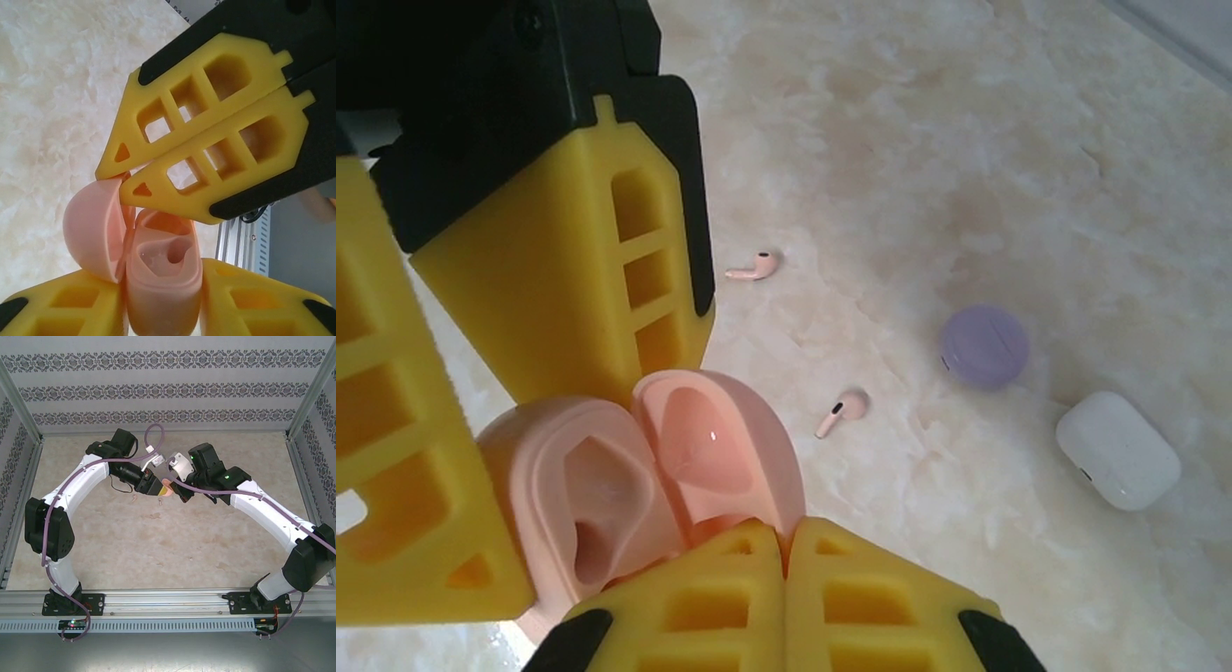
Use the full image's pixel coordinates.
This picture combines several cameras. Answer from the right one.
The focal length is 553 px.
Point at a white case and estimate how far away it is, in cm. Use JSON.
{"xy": [1116, 448], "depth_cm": 28.5}
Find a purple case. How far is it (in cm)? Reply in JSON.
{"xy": [984, 344], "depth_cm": 30.7}
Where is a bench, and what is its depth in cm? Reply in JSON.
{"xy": [965, 139], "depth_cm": 38.0}
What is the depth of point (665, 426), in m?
0.085
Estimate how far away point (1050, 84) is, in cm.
39.4
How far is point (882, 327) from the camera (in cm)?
33.4
